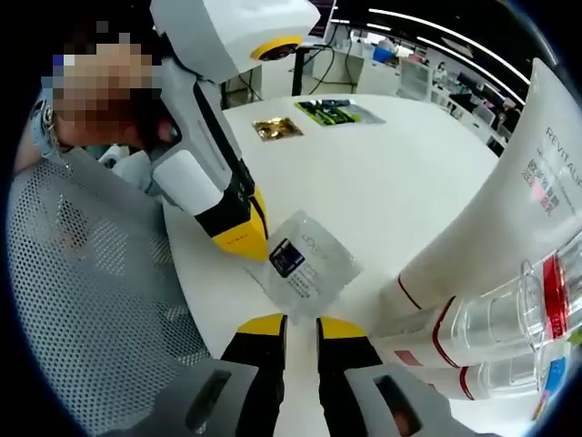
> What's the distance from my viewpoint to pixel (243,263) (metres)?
Roughly 0.149 m.
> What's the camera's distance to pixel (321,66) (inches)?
Roughly 96.1 in.
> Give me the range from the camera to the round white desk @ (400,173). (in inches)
Roughly 9.4 in.
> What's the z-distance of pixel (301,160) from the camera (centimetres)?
Roughly 22.7 cm.
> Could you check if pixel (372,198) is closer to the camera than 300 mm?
Yes.
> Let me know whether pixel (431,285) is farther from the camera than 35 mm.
Yes.
